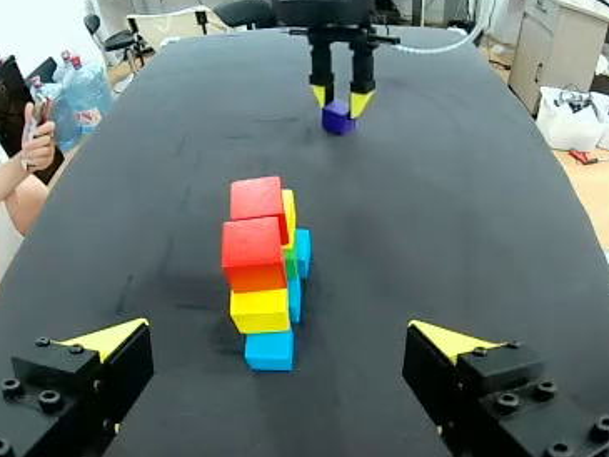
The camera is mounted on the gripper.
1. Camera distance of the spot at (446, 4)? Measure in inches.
91.7 inches
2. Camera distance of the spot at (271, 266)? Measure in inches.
7.0 inches
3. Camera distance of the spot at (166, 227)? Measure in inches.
13.5 inches
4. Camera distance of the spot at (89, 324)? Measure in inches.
10.8 inches
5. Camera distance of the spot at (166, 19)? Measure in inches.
50.6 inches
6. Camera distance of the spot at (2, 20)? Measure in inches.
50.0 inches
